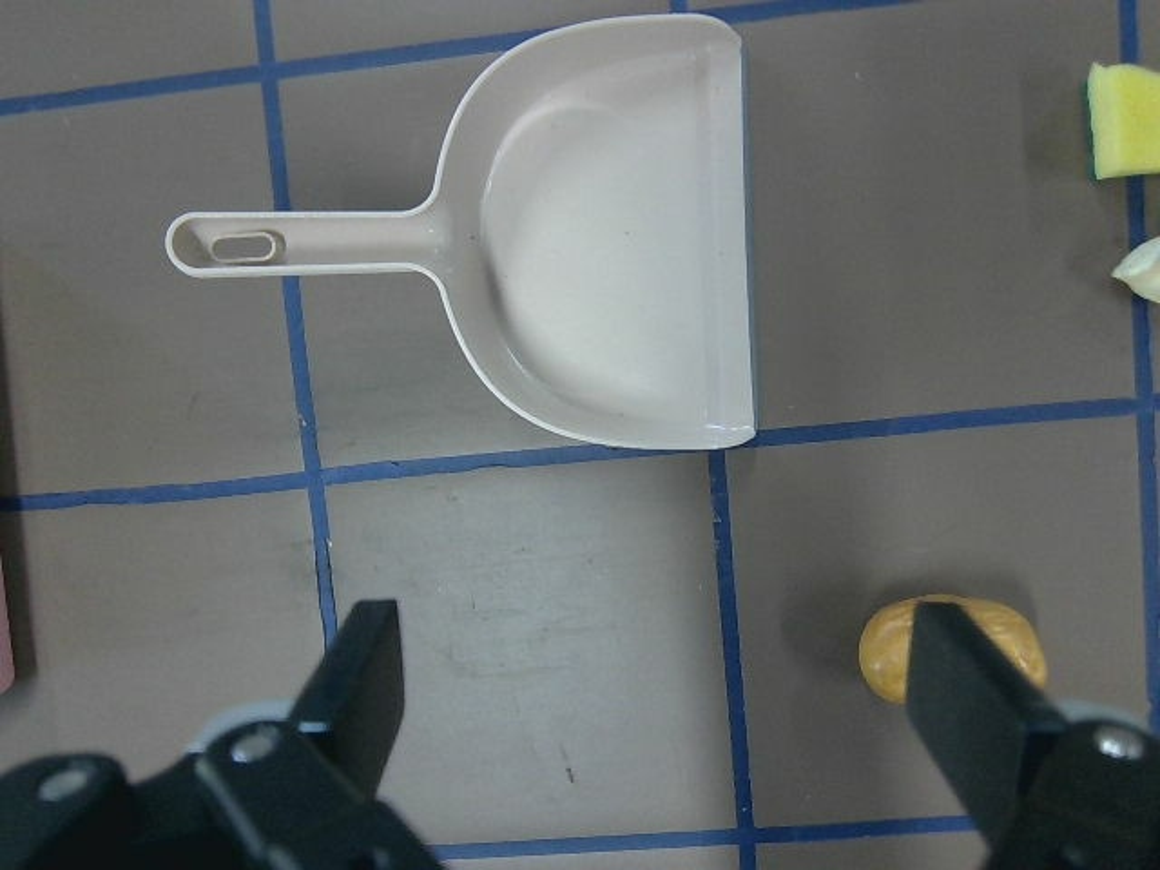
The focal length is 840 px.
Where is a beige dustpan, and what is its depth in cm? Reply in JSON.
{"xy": [600, 310], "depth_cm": 50.2}
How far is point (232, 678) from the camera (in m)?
0.506
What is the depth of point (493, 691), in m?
0.500
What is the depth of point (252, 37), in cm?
51.4
